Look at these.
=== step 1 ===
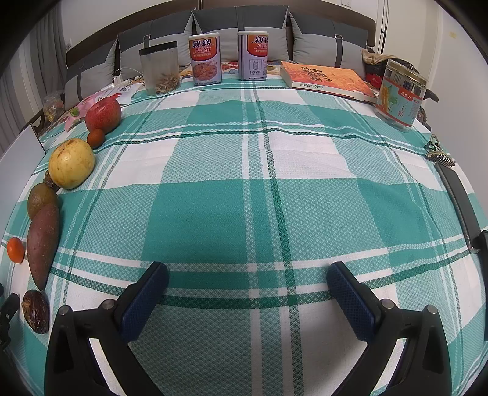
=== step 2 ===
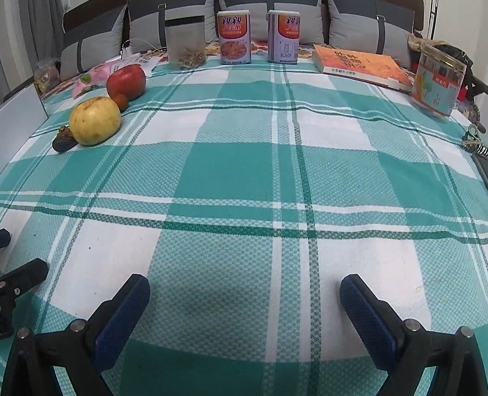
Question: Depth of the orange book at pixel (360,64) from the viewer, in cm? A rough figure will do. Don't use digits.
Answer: thirty-six centimetres

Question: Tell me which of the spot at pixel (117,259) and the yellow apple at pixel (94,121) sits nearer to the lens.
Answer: the spot at pixel (117,259)

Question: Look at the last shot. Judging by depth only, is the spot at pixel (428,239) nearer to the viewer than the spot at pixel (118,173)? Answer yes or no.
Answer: yes

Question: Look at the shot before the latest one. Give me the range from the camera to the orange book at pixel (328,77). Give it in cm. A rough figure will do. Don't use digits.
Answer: thirty-one centimetres

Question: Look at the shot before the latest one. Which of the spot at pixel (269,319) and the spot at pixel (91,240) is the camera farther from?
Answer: the spot at pixel (91,240)

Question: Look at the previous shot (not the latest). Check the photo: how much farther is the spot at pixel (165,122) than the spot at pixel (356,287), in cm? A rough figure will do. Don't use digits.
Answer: fifteen centimetres

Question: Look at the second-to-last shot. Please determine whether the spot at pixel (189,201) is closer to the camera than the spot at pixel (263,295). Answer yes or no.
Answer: no

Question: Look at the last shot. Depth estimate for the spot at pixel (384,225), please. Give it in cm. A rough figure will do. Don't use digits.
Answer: fourteen centimetres

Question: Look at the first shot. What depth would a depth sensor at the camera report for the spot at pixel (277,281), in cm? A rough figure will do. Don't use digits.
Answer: eleven centimetres

